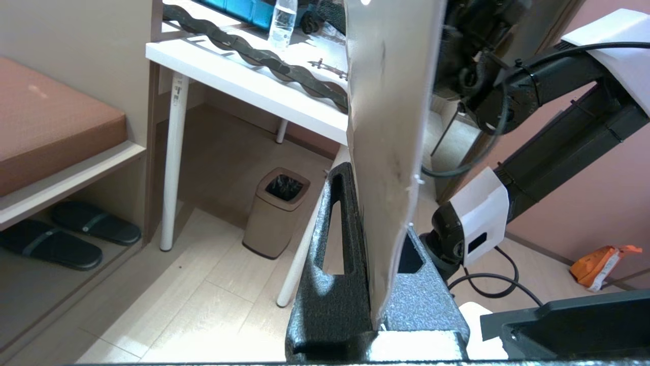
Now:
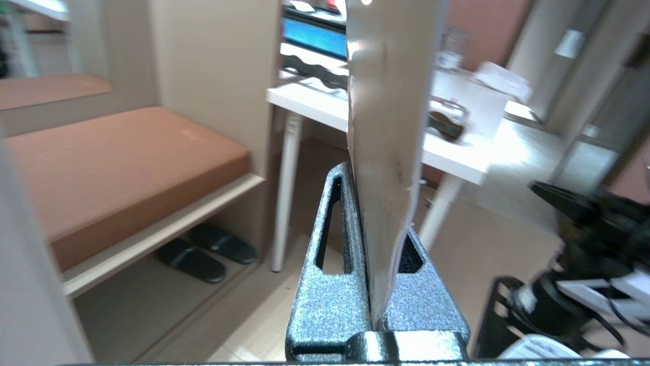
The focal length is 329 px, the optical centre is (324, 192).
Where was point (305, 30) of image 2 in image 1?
out of view
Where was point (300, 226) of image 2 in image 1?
[193, 199]
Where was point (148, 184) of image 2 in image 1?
out of view
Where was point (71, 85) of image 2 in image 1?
out of view
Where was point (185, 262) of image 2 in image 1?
[44, 247]
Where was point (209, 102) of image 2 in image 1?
[68, 52]
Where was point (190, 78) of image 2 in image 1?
[36, 17]
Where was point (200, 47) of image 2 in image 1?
out of view
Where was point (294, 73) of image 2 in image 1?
[178, 27]
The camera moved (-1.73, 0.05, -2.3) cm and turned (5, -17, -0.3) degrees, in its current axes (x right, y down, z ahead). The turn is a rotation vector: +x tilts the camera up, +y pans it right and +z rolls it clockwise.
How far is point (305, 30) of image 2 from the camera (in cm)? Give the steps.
Same point in image 1: out of view, so can't triangulate
Depth by eye ~ 124.7 cm
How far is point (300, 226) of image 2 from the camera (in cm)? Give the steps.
Same point in image 1: (193, 199)
Lens distortion: small
Without the rotation = (193, 199) rotated by (-5, 17, 0.3) degrees = (296, 226)
Shift in x = 296 - 300 = -4 px, too small to triangulate
Depth by eye ~ 152.0 cm
